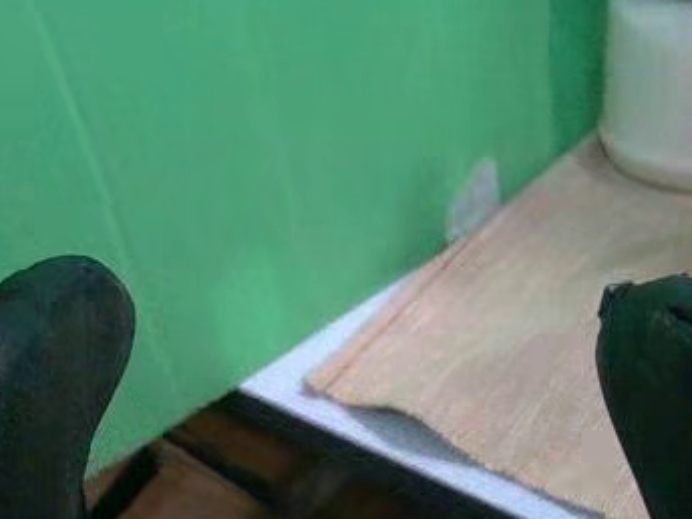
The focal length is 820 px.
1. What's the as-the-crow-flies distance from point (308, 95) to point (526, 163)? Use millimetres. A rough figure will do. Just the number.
156
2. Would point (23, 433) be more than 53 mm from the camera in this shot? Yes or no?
Yes.
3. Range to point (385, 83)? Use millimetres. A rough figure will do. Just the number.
346
